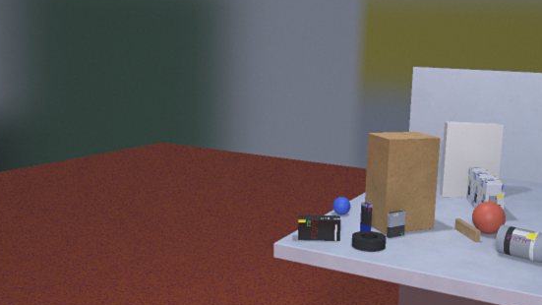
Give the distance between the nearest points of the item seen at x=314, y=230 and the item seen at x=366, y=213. 42 mm
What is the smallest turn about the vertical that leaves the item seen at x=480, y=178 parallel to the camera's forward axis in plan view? 8°
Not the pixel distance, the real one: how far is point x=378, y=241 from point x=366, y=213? 80 mm
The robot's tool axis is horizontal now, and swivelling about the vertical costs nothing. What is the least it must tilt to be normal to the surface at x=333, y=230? 0°
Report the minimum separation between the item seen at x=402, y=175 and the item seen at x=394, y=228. 12 mm
